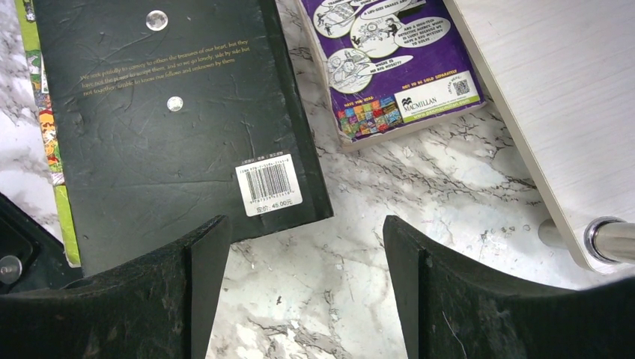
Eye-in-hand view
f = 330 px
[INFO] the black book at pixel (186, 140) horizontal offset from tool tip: left by 0.075 m
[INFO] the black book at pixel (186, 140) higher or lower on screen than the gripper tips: higher
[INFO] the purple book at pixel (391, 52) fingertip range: 0.204 m
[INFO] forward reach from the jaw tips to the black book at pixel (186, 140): 0.067 m
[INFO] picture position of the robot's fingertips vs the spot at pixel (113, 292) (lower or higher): higher
